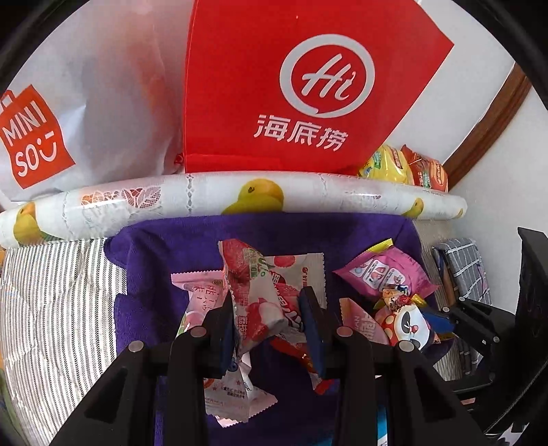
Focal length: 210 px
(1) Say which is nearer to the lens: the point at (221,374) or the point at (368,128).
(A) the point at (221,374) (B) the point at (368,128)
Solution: (A) the point at (221,374)
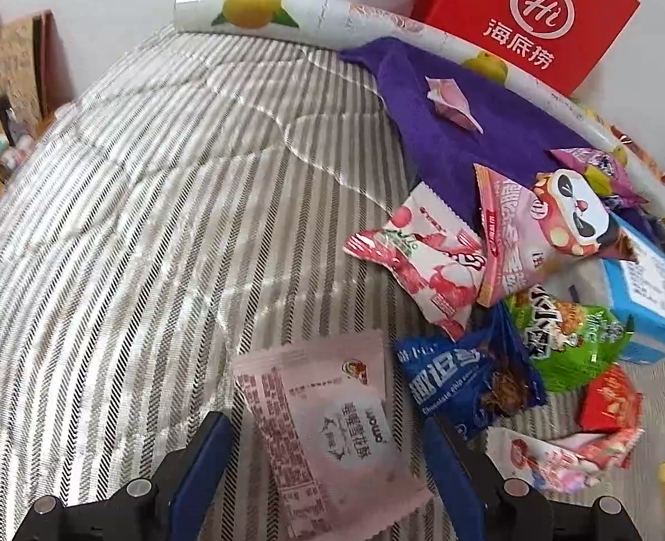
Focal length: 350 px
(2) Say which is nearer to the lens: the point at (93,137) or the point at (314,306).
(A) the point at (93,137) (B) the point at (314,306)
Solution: (B) the point at (314,306)
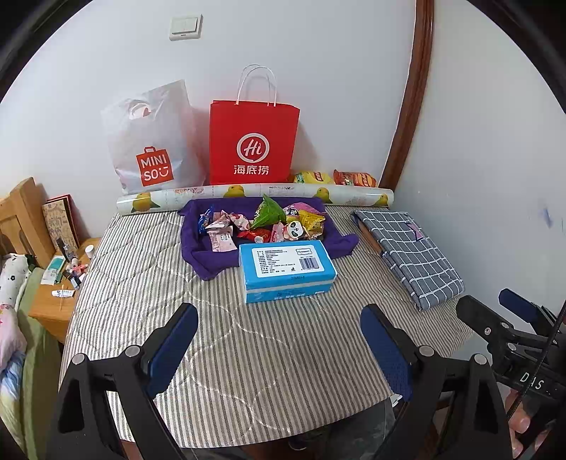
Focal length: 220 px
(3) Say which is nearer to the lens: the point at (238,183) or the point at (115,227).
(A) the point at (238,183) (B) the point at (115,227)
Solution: (B) the point at (115,227)
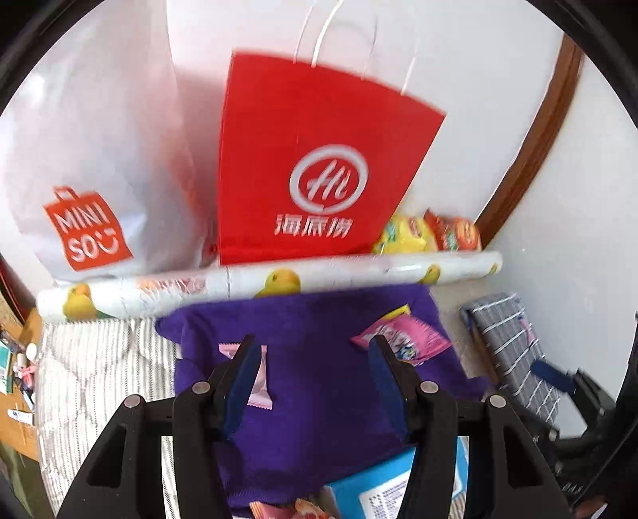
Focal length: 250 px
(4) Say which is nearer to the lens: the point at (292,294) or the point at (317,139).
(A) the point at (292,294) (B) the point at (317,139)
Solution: (B) the point at (317,139)
